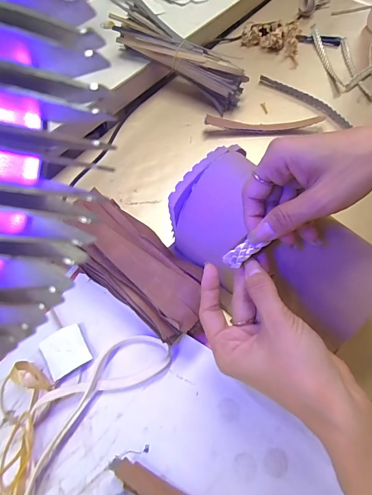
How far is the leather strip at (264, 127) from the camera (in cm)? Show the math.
Opposite edges: (203, 122), (322, 122)
True size ≈ 18.1 cm
Apparent size = 322 − 203 = 119 px
Focal length ≈ 340 px
Depth = focal length × true size / apparent size = 340 × 18.1 / 119 = 51.7 cm
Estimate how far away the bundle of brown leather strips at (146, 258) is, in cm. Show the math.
Opposite edges: (78, 225), (202, 332)
True size ≈ 16.8 cm
Apparent size = √((202 − 78)² + (332 − 225)²) = 164 px
Depth = focal length × true size / apparent size = 340 × 16.8 / 164 = 34.8 cm
